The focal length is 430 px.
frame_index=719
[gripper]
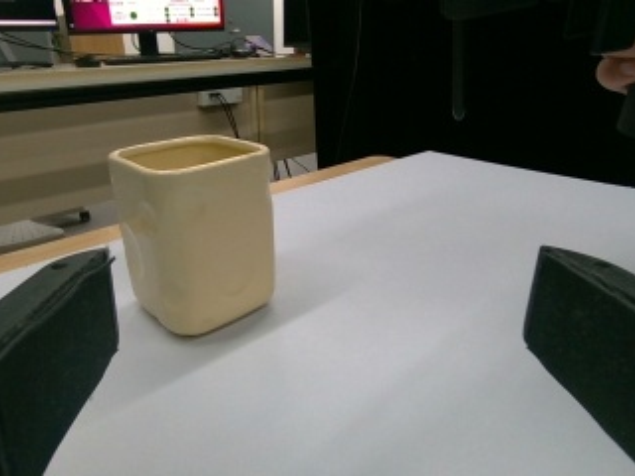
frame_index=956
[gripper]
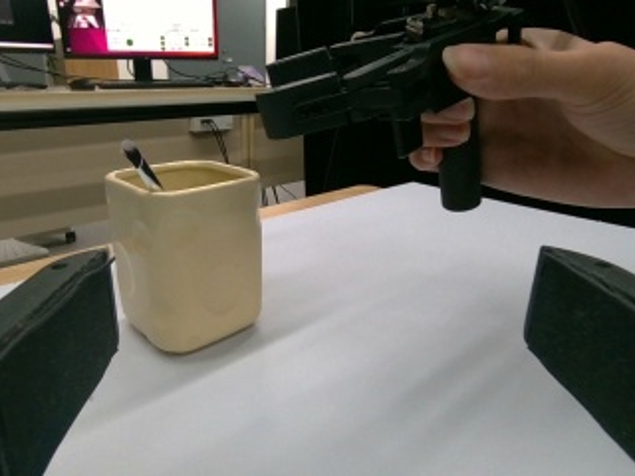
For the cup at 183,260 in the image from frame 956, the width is 3.8 in.
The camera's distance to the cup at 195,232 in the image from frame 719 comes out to 9.4 in.
